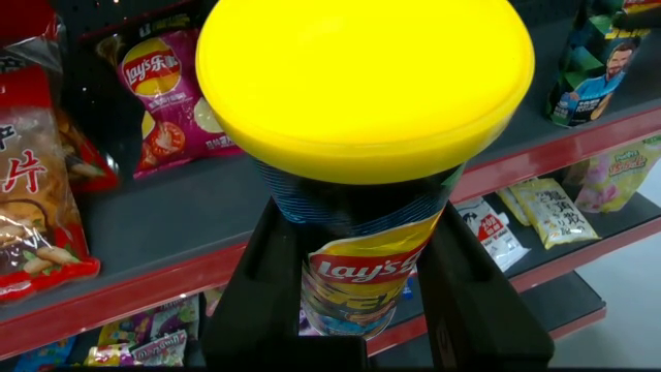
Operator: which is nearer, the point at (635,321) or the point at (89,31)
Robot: The point at (89,31)
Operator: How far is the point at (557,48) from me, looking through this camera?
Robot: 57.1 cm
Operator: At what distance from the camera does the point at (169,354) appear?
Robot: 66.6 cm
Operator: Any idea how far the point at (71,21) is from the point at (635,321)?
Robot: 171.8 cm
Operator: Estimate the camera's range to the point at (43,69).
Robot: 40.8 cm
